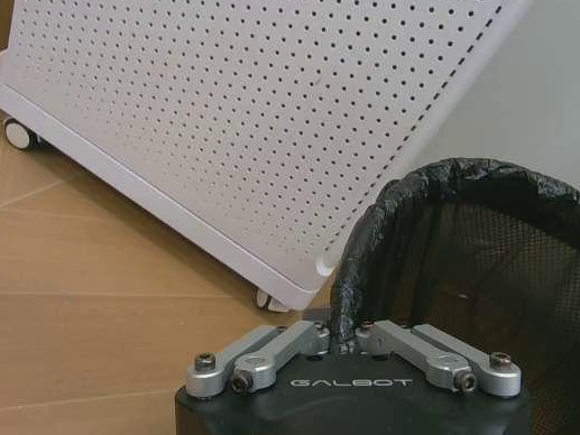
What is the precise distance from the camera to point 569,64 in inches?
32.18

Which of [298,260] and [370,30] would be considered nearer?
[370,30]

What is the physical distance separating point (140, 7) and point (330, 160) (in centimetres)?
29.9

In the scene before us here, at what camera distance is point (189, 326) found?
1.993 feet

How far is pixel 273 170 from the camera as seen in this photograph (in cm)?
56.7

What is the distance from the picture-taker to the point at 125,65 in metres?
0.590

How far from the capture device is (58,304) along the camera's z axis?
0.543m

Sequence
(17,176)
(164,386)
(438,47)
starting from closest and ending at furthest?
(438,47)
(164,386)
(17,176)

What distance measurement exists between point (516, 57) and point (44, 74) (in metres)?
0.828

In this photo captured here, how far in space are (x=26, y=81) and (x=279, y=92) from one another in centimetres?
39.4

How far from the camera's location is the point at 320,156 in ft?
1.754

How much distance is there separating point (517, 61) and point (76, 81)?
787 millimetres

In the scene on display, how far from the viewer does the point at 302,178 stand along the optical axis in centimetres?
55.6

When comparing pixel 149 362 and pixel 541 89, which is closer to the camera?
pixel 149 362

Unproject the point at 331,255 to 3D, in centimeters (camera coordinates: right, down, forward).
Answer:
(5.5, 5.0, 58.8)

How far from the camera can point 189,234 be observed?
26.13 inches

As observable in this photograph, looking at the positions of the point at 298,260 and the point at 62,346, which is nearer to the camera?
the point at 62,346

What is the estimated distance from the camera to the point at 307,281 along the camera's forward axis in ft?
2.036

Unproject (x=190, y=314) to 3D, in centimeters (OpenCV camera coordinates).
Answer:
(-13.8, 13.5, 62.4)

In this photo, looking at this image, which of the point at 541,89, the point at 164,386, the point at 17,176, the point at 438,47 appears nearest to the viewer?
the point at 438,47

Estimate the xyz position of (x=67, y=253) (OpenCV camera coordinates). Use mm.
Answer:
(-296, 49, 605)

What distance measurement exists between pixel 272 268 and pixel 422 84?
31.8 centimetres

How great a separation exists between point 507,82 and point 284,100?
57.8 centimetres
